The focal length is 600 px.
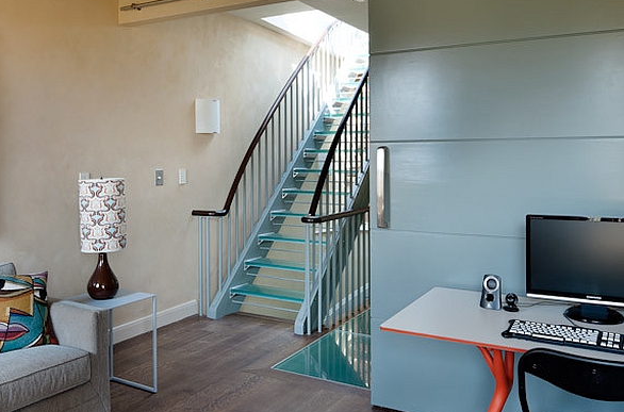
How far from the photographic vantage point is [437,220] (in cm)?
315

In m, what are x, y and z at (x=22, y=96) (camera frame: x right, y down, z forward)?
(-1.77, -0.67, 3.59)

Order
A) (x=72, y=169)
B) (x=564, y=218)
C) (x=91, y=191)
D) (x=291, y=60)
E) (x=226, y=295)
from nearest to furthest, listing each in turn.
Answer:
(x=564, y=218)
(x=91, y=191)
(x=72, y=169)
(x=226, y=295)
(x=291, y=60)

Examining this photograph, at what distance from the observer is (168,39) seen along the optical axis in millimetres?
4702

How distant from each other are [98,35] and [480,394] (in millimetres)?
3298

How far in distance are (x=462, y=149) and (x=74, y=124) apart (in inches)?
99.4

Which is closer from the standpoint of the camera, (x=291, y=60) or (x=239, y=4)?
(x=239, y=4)

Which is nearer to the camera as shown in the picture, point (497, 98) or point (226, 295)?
point (497, 98)

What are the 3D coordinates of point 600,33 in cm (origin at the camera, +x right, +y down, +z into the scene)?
(128, -77, 272)

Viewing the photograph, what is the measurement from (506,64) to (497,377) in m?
1.44

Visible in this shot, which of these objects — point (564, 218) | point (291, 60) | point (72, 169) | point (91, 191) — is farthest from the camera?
point (291, 60)

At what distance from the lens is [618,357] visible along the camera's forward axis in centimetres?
215

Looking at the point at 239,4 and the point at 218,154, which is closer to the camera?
the point at 239,4

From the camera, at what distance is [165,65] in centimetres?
469

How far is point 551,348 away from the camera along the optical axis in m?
2.10

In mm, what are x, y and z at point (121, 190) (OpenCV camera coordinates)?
(-1091, -92, 3425)

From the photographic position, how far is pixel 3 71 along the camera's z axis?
347cm

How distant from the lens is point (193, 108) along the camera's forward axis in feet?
16.4

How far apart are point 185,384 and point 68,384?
99 centimetres

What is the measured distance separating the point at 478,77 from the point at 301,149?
352cm

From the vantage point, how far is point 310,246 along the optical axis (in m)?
5.04

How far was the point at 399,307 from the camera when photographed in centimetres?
329

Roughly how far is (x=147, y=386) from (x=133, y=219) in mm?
1366
